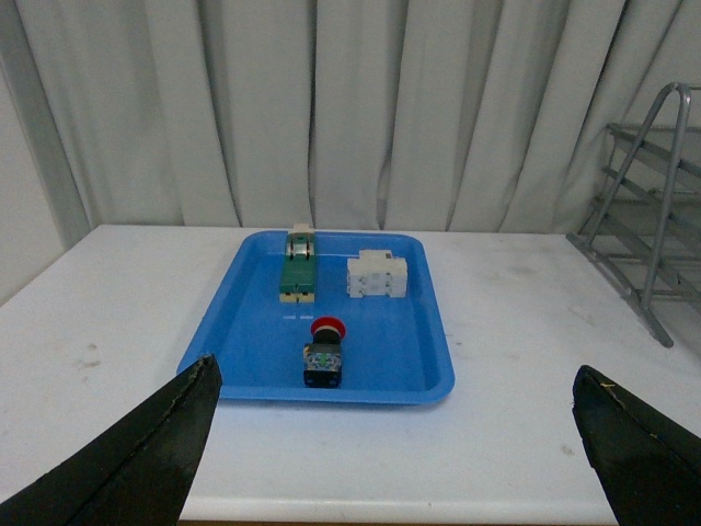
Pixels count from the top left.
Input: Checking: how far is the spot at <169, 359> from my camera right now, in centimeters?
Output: 47.0
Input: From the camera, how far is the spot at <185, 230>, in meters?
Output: 0.739
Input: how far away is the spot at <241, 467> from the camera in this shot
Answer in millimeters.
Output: 361
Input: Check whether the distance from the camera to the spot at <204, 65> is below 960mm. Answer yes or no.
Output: yes
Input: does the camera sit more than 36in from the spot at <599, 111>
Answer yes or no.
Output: no
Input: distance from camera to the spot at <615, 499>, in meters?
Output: 0.085
